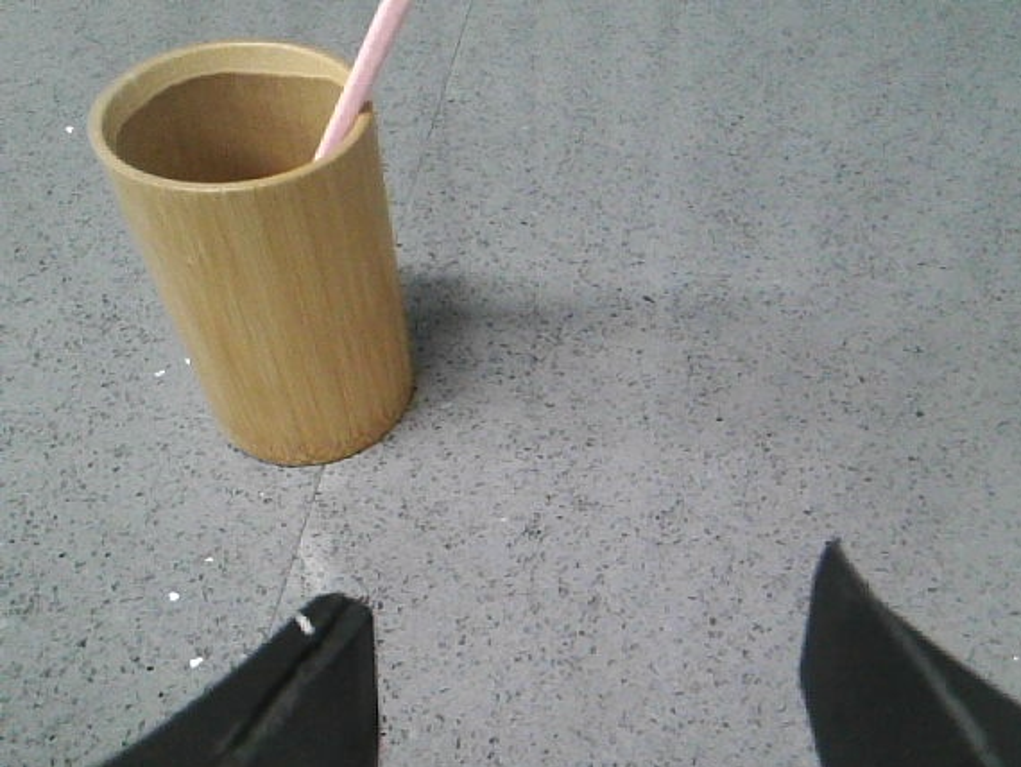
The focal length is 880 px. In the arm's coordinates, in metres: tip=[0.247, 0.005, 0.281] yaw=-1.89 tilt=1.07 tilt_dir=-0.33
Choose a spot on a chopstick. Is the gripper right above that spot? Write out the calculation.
Chopstick: at (362, 74)
Going straight down, the gripper lands: below the image
Offset right in the image ≈ -0.061 m
Offset up in the image ≈ 0.192 m
Image right, in the arm's axes = (cos(yaw), sin(yaw)) = (cos(-1.89), sin(-1.89)) = (-0.314, -0.949)
Image up, in the arm's axes = (-sin(yaw), cos(yaw)) = (0.949, -0.314)
Move = offset right × image right + offset up × image up = -0.061 × (-0.314, -0.949) + 0.192 × (0.949, -0.314) = (0.201, -0.002) m
New position = tip + move = (0.247, 0.005) + (0.201, -0.002) = (0.448, 0.003) m
Length of the move = √(0.201² + (-0.002)²) = 0.201 m
Lined up (within 0.02 m)? 0.201 ≥ 0.02, so no
